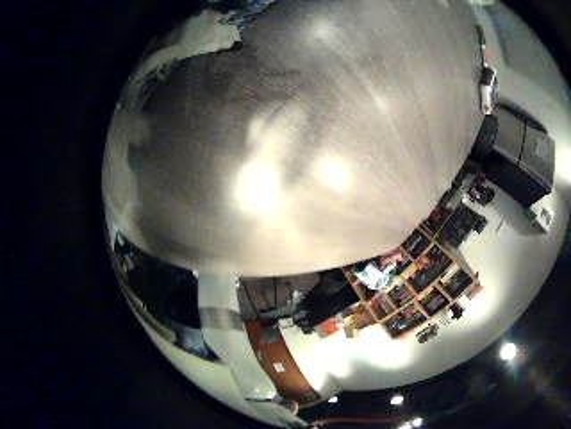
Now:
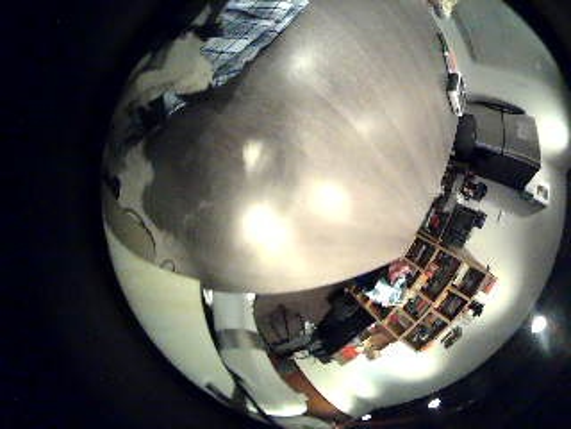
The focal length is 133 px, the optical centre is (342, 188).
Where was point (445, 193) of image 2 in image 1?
[451, 189]
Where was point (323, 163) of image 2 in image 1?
[326, 140]
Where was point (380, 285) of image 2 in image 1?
[370, 268]
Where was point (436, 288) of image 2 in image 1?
[422, 281]
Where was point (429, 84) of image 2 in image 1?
[462, 73]
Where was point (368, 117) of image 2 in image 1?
[390, 90]
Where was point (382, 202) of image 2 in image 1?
[389, 193]
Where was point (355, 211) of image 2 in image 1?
[357, 200]
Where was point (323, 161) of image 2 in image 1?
[326, 137]
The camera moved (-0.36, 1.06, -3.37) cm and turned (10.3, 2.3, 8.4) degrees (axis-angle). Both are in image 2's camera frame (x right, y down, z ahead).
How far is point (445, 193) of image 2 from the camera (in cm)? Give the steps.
Same point in image 1: (451, 189)
Lens distortion: too large to triangulate
Depth by eye ≈ 178.8 cm
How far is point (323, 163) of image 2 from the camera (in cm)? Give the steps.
Same point in image 1: (326, 140)
Lens distortion: small
Without the rotation = (326, 140) rotated by (-10.3, -2.3, -8.4) degrees = (317, 168)
Shift in x = 317 − 323 = -6 px, too small to triangulate
Depth by eye ≈ 17.5 cm
